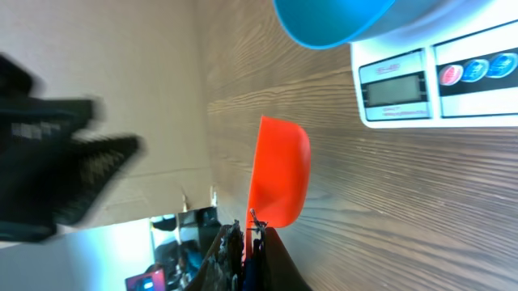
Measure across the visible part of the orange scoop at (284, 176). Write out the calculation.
Physical span ~ 2.6 cm
Edges: (253, 172), (307, 180)
Span in the image = sqrt((307 - 253)**2 + (180 - 172)**2) = 55 px
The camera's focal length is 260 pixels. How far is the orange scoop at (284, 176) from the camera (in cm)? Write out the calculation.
Distance from the camera = focal length * physical span / span in the image = 260 * 2.6 / 55 = 12.3 cm
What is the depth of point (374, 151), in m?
0.279
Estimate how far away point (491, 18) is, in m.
0.159
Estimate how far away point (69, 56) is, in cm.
72.8
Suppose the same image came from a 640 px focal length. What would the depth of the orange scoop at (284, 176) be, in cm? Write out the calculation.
Distance from the camera = focal length * physical span / span in the image = 640 * 2.6 / 55 = 30.3 cm
